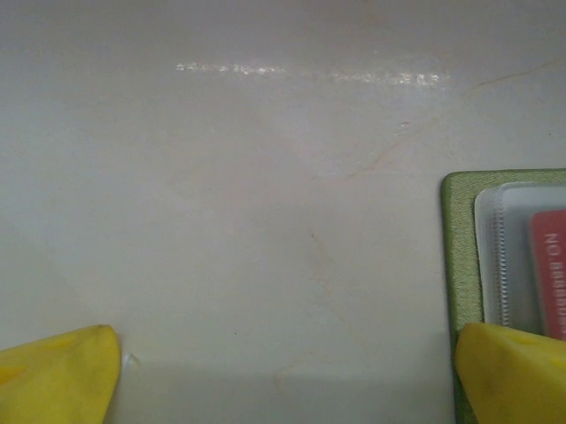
Say the depth of the point at (54, 124).
about 4.0 inches
Tell me the distance between the camera and the point at (158, 99).
about 4.0 inches
What depth would a depth sensor at the camera report for the point at (106, 145)?
about 4.0 inches
